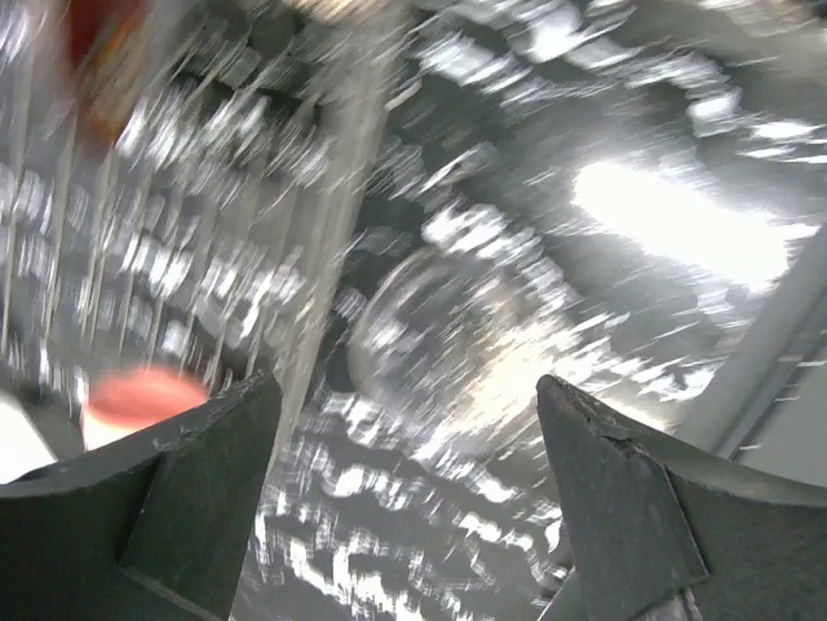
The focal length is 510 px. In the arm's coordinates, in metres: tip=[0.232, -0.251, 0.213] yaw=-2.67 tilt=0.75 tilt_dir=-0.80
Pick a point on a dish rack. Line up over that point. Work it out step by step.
Dish rack: at (182, 249)
Spot straight below the gripper: (493, 298)
Error right in the image: about -0.252 m
Error up in the image: about 0.030 m
Image right, in the arm's axes = (cos(yaw), sin(yaw)) = (cos(-2.67), sin(-2.67)) = (-0.891, -0.454)
Image up, in the arm's axes = (-sin(yaw), cos(yaw)) = (0.454, -0.891)
Move = error right * image right + error up * image up = -0.252 * (-0.891, -0.454) + 0.030 * (0.454, -0.891) = (0.238, 0.088) m
Target = tip + move = (0.232, -0.251) + (0.238, 0.088) = (0.470, -0.163) m
Distance to move = sqrt(0.238^2 + 0.088^2) = 0.254 m
Lined up already (within 0.02 m)? 0.254 >= 0.02, so no
